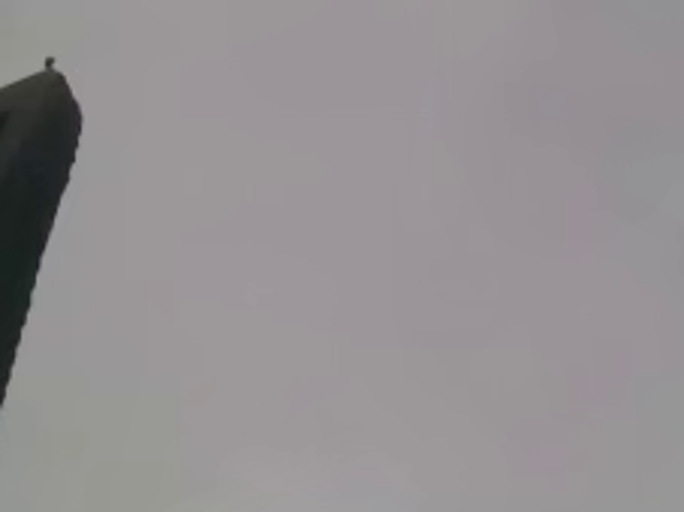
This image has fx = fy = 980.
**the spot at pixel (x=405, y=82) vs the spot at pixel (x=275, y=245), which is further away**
the spot at pixel (x=405, y=82)

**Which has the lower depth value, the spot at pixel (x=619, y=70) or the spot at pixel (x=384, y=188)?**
the spot at pixel (x=384, y=188)

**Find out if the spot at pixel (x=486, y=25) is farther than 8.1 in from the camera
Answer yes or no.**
yes

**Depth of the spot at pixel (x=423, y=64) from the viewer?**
15.4 in

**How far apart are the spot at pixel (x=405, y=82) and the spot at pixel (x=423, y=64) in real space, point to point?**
0.6 in

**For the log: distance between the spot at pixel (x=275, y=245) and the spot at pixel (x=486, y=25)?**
6.3 in

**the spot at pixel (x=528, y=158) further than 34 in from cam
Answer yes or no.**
no

